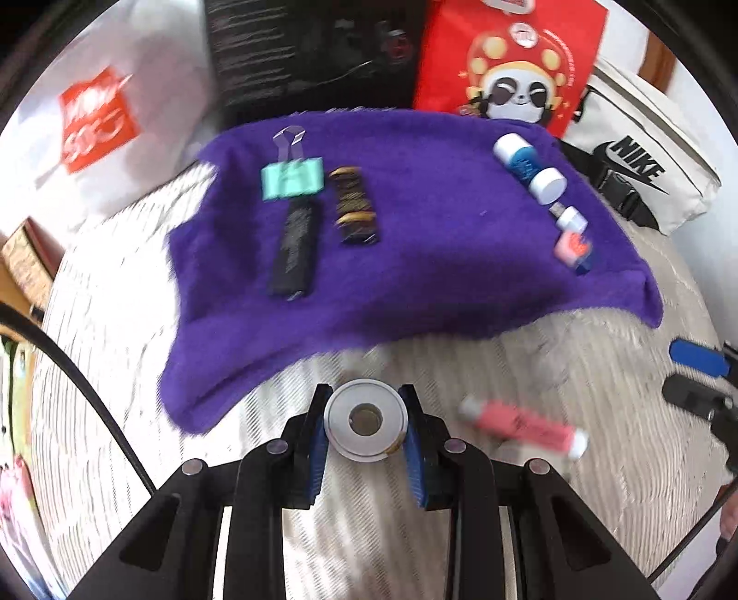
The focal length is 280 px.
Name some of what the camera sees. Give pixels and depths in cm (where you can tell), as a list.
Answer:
- long black bar (294, 251): 15.8 cm
- ribbed white bedcover (392, 542): 10.6 cm
- white cap (578, 444): 11.7 cm
- white nike pouch (640, 171)
- black box (314, 50)
- red panda bag (511, 60)

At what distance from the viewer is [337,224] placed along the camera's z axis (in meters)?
0.174

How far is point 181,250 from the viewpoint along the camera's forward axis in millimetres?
129

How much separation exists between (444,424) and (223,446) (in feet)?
0.362

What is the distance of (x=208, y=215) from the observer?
5.53 inches

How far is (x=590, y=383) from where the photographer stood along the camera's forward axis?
0.143 m

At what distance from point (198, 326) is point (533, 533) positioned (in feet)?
0.465

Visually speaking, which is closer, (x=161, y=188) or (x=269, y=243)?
(x=269, y=243)

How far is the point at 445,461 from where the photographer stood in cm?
7.3

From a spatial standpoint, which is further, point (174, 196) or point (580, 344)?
point (174, 196)

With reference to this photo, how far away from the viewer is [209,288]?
12.7 centimetres

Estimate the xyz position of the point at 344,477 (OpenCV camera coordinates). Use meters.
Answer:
(-0.009, 0.076, 0.121)

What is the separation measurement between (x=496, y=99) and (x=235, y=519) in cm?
38.2

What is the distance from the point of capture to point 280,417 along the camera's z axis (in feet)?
0.436

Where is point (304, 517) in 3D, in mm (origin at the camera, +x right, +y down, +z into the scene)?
(-29, 95, 111)

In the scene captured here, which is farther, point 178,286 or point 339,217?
point 339,217

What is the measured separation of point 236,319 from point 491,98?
0.331 meters

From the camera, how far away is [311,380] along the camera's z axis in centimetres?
14.2
